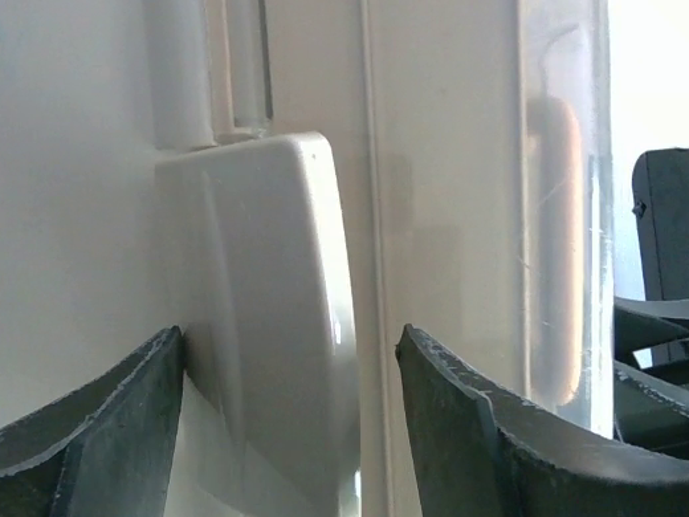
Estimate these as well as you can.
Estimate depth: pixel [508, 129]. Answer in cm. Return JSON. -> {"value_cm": 17.4}
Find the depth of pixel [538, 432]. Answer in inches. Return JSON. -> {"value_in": 3.3}
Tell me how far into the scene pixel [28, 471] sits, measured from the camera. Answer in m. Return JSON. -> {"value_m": 0.060}
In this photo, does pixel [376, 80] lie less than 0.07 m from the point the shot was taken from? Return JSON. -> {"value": false}
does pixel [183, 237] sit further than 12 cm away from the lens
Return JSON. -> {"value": true}
